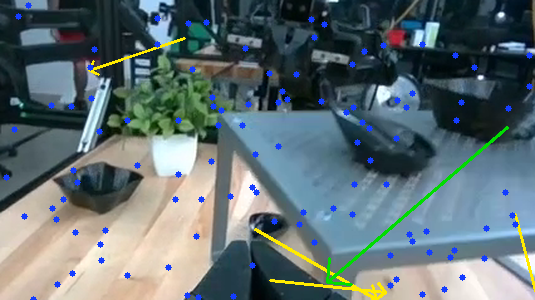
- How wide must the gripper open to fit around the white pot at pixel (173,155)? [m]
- 0.064 m
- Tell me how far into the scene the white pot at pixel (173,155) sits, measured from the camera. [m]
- 0.590 m
